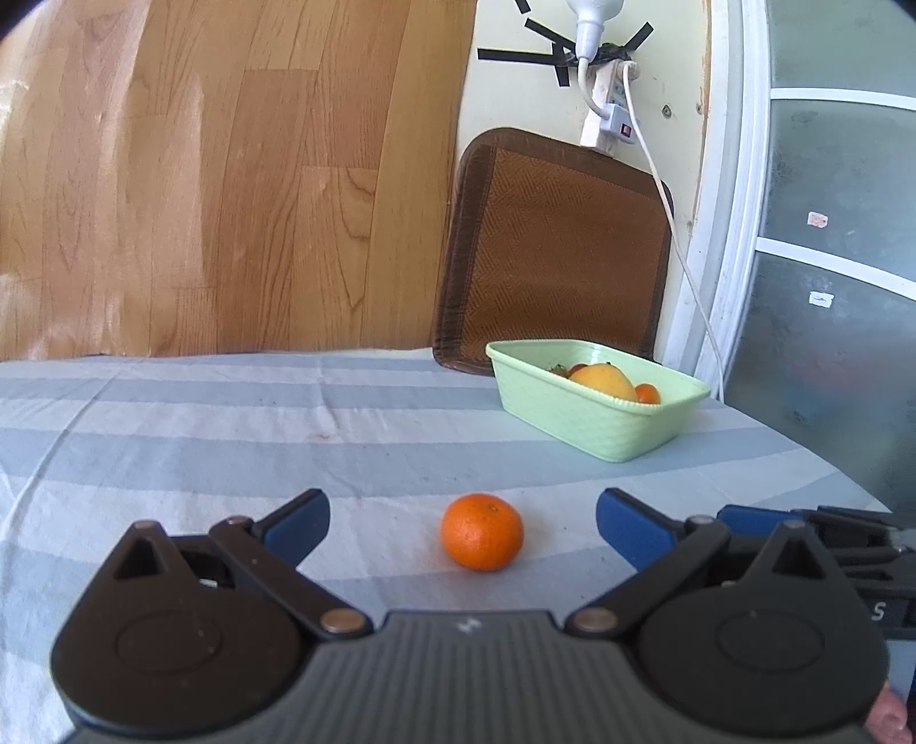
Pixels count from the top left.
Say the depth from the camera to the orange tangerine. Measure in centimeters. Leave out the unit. 17.7
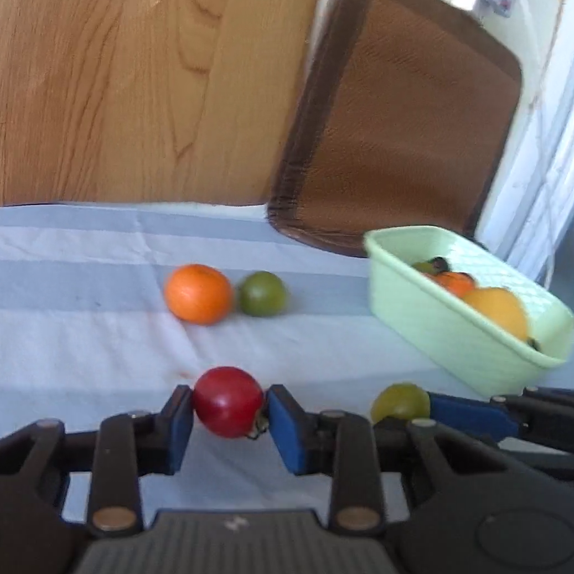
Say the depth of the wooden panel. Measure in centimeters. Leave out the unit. 27.5
